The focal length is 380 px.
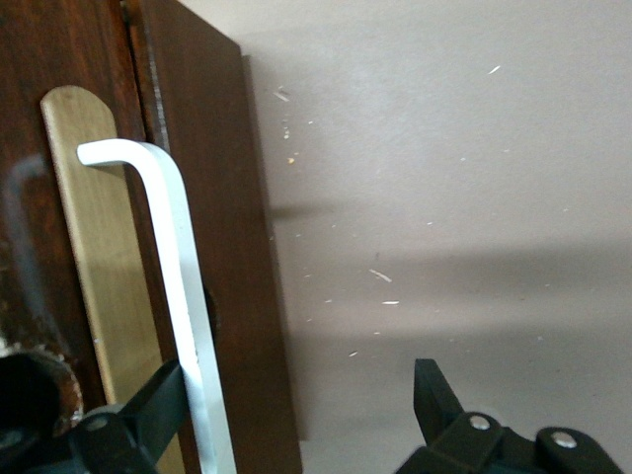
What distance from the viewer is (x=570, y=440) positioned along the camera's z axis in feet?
0.305

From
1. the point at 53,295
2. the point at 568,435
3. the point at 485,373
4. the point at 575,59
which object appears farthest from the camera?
the point at 485,373

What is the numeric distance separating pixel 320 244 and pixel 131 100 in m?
0.155

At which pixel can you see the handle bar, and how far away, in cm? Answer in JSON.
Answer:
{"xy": [183, 286], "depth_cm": 12.7}

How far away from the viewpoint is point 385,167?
25.3 cm

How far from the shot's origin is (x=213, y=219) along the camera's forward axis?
0.198 m

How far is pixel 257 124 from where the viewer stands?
0.886 feet

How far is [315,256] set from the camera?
0.907 feet

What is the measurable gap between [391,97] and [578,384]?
222mm

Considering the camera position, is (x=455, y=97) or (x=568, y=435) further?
(x=455, y=97)

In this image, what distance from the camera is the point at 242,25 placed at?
0.854 feet

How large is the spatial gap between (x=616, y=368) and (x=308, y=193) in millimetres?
228

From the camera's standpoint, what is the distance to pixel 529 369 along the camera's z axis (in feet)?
0.827

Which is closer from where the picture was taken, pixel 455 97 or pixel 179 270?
pixel 179 270

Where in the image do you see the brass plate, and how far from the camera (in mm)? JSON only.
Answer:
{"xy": [100, 268], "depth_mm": 135}

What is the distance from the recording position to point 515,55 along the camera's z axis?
0.222 m

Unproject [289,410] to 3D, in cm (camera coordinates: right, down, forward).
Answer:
(-2.2, 13.0, 29.3)

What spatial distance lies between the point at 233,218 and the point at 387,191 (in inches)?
4.04

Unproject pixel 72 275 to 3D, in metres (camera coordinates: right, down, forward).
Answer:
(-0.084, 0.011, 0.129)
